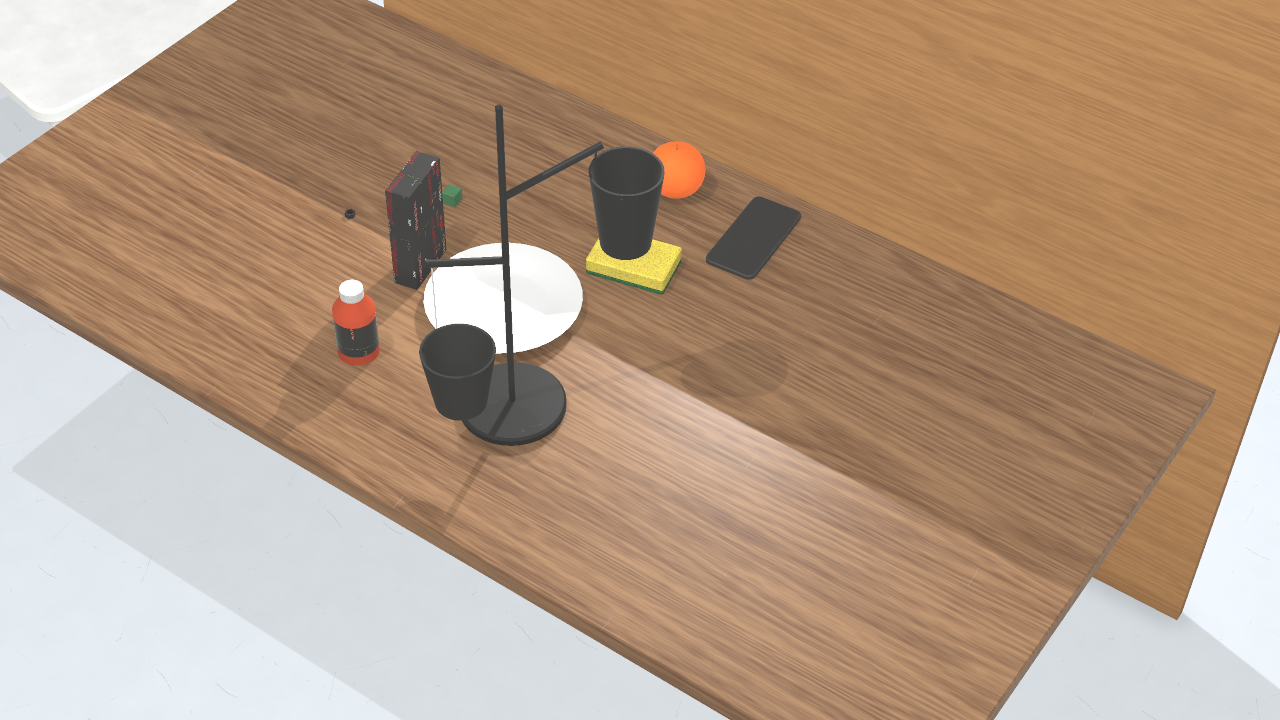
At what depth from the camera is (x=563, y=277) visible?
2.64 metres

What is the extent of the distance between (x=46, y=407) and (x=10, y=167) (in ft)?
2.50

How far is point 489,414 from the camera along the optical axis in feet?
8.10

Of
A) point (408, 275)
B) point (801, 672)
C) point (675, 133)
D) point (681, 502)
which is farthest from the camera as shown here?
point (675, 133)

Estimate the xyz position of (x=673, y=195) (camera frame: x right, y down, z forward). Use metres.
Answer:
(0.046, -0.228, 2.745)

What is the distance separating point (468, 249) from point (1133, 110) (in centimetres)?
90.3

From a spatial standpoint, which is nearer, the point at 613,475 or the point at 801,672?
the point at 801,672

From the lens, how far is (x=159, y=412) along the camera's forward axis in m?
3.46

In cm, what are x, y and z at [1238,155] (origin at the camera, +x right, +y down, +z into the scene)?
(77.5, -26.5, 257.2)

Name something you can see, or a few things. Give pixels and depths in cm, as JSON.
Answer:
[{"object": "cube", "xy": [452, 195], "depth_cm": 274.2}, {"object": "phone", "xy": [753, 238], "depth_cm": 270.9}]

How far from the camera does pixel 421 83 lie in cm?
294.7

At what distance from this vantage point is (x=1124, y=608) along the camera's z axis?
319.2 centimetres

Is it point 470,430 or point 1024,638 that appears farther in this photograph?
point 470,430

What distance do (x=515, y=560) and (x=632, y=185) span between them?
1.505ft

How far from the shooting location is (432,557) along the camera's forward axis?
3.24 m

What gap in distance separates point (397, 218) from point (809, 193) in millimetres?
788

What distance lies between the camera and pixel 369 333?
98.90 inches

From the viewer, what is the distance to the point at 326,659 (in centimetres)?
309.9
